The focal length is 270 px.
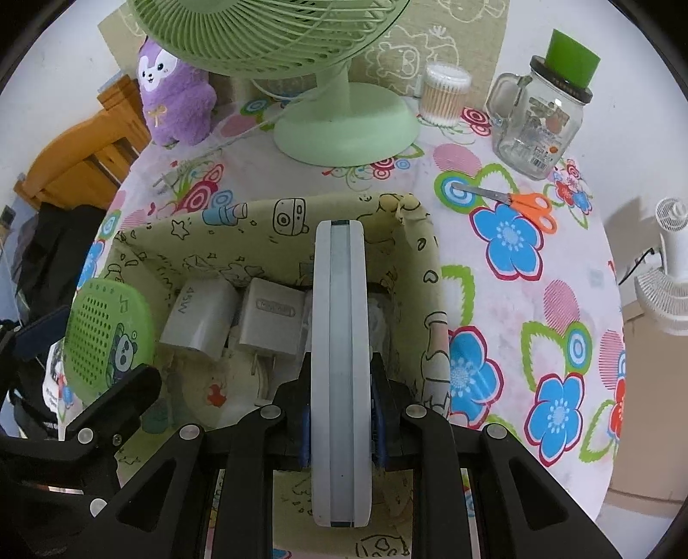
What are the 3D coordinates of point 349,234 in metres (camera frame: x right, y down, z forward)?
(0.003, -0.025, 0.108)

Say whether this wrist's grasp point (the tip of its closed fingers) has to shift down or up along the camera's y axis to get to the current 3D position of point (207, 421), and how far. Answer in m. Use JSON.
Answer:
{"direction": "down", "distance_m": 0.057}

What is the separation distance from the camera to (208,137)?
0.968ft

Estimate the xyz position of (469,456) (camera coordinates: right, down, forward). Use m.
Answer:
(0.038, 0.048, 0.062)

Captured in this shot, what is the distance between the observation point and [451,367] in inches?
7.06

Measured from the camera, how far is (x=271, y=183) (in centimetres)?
24.9

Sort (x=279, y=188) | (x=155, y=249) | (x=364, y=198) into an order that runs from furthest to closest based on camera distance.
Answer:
(x=279, y=188) → (x=155, y=249) → (x=364, y=198)

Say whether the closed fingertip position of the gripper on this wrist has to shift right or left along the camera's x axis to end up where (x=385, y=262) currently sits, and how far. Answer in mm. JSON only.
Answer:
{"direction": "right", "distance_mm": 24}

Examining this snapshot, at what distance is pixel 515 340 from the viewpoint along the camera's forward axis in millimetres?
180

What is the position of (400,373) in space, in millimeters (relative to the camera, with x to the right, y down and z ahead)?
(29, 40, 127)

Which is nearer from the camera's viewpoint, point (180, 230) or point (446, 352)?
point (446, 352)

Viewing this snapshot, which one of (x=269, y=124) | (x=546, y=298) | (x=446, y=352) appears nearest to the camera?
(x=446, y=352)

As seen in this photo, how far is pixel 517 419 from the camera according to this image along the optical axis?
16.0 cm

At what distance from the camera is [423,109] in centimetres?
26.4

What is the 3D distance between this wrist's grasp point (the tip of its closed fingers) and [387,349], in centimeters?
4.5

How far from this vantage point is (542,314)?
0.18m

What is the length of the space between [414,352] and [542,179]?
287 millimetres

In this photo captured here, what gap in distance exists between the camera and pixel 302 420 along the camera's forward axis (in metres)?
0.08

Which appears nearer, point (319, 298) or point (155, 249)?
point (319, 298)

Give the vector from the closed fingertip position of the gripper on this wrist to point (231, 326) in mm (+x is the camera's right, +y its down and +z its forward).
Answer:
(-81, -13, 50)

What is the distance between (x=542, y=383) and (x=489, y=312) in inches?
3.18

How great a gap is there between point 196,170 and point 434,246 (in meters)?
0.31

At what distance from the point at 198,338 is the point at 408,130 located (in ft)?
0.95

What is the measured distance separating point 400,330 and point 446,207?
0.495ft

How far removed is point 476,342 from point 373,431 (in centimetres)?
14.0

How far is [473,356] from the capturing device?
0.18 metres

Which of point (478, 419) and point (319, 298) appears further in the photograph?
point (478, 419)
